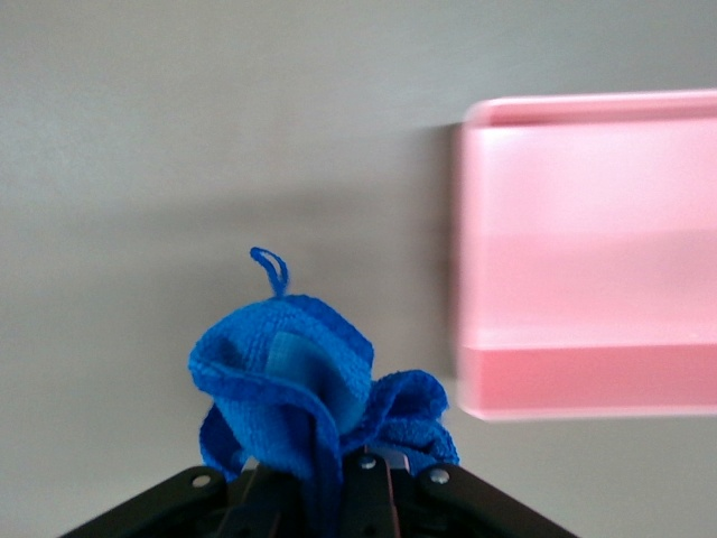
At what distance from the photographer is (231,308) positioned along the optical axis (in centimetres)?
42.6

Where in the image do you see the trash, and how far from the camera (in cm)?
[286,380], 11.2 cm

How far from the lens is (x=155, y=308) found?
42.9 centimetres

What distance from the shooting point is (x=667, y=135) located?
36.5cm

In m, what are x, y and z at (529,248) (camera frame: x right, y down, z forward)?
(0.155, -0.021, 0.398)

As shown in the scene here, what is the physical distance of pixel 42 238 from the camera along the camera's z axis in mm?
410

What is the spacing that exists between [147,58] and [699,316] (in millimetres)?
556

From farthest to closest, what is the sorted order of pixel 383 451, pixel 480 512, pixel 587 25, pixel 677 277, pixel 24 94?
1. pixel 677 277
2. pixel 24 94
3. pixel 587 25
4. pixel 383 451
5. pixel 480 512

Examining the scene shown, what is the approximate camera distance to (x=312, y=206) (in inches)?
15.51

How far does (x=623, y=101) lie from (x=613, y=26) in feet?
0.34

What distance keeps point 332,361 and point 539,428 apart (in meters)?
0.41

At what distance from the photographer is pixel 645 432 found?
17.90 inches

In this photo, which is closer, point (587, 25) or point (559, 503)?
point (587, 25)

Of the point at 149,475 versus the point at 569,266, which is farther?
the point at 149,475

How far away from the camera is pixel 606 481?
1.554ft

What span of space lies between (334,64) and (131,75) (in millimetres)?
173

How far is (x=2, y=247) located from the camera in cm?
41.4

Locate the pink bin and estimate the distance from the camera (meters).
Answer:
[594,258], 0.399 meters

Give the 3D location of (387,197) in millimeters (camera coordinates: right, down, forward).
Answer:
(23, -65, 390)
